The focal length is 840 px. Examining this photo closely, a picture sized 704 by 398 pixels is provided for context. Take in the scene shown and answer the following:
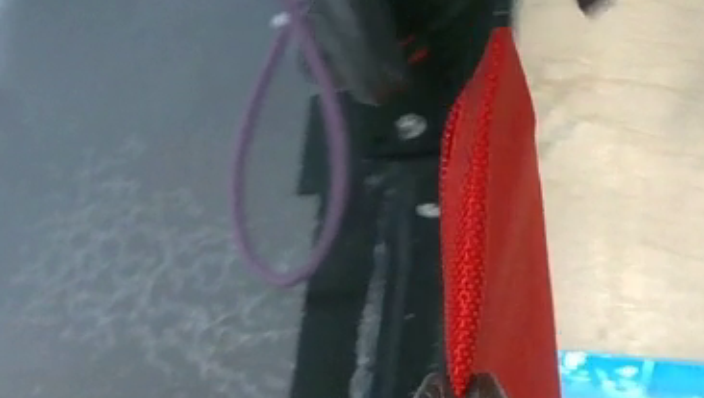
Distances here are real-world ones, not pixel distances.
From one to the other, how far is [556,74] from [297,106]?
0.564ft

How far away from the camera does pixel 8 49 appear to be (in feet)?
2.534

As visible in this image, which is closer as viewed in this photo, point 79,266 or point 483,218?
point 483,218

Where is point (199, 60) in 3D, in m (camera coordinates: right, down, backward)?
(-0.103, -0.094, -0.614)

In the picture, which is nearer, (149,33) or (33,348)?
(33,348)

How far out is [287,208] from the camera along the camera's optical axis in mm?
516

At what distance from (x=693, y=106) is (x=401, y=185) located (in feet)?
0.531

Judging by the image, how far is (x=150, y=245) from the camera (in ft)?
1.898

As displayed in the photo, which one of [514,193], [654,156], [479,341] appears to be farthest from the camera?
[654,156]

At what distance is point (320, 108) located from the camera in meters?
0.527

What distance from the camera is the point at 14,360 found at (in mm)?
623

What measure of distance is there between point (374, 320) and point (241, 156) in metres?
0.160

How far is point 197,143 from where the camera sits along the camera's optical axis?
23.09 inches

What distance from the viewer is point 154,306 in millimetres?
556

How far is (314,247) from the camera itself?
49.2 cm

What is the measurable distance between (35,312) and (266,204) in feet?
0.706

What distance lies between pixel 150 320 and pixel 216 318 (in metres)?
0.058

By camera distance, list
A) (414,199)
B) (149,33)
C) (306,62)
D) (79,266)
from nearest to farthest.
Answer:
(414,199)
(306,62)
(79,266)
(149,33)

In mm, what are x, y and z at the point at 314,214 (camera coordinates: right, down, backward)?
(-21, 10, -501)

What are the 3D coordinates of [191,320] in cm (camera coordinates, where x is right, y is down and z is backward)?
(-9.8, 7.6, -53.2)

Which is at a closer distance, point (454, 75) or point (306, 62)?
point (454, 75)

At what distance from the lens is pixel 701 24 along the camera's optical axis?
404mm

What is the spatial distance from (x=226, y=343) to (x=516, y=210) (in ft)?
1.224
